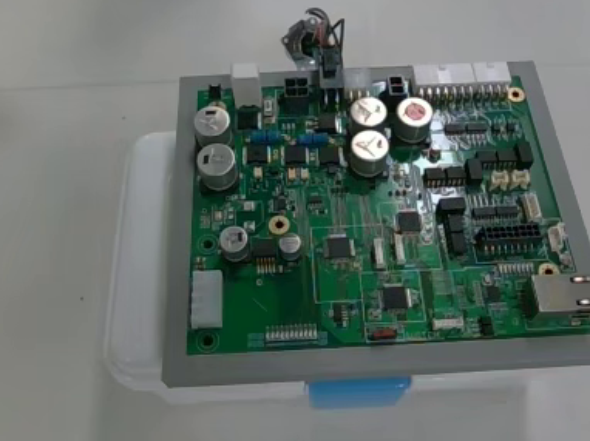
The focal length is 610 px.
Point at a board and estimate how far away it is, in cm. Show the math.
Location: (393, 255)
Edges: (192, 222), (558, 210)
Size in pixels = √((558 − 192)² + (222 − 210)²) = 366 px
Actual size ≈ 16.9 cm
Depth = focal length × actual size ÷ size in pixels = 610 × 16.9 ÷ 366 = 28.2 cm
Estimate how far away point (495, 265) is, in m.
0.268
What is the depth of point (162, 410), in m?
0.378
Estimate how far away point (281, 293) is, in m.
0.264
